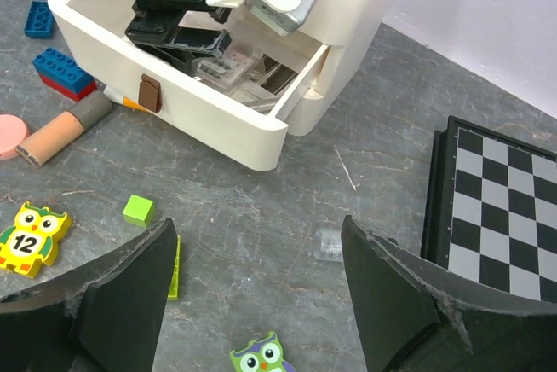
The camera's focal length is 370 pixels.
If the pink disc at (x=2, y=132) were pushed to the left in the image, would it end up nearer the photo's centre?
No.

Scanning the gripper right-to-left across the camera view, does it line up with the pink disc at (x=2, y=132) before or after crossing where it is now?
After.

